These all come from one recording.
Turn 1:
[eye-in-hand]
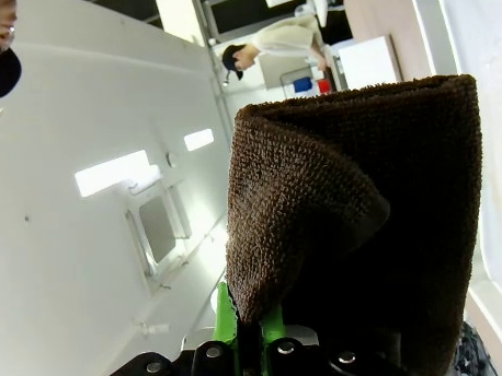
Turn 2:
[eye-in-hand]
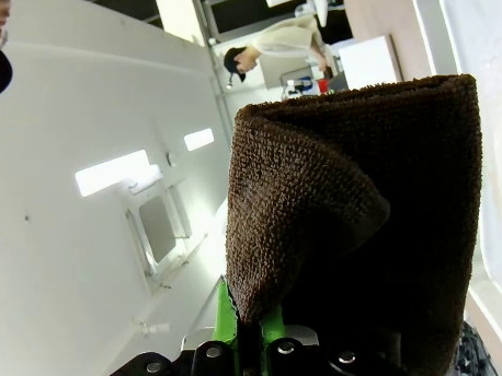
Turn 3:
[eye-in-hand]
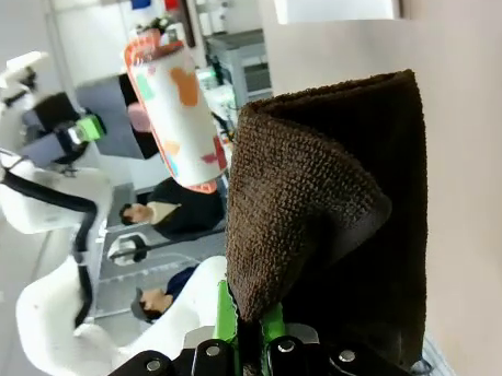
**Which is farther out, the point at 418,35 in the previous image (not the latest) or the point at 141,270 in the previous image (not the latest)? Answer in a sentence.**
Of the point at 418,35 in the previous image (not the latest) and the point at 141,270 in the previous image (not the latest), the more remote from the camera is the point at 141,270 in the previous image (not the latest).

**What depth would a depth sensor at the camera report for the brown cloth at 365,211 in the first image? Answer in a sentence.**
The camera sees the brown cloth at 365,211 in the first image at a depth of 0.11 meters.

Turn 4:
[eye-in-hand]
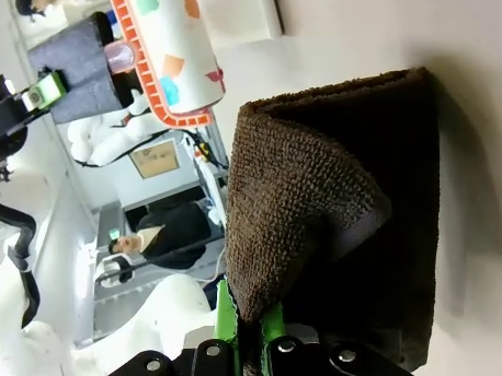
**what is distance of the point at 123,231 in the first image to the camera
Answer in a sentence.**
The scene depth at the point at 123,231 in the first image is 2.94 meters.

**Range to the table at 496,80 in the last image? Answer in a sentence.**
From where the picture was taken, the table at 496,80 in the last image is about 0.12 meters away.

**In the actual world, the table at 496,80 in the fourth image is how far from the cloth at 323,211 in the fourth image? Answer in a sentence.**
distance from the table at 496,80 in the fourth image to the cloth at 323,211 in the fourth image is roughly 0.08 meters

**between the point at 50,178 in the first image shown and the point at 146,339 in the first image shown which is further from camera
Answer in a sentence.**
Of the point at 50,178 in the first image shown and the point at 146,339 in the first image shown, the more remote from the camera is the point at 146,339 in the first image shown.

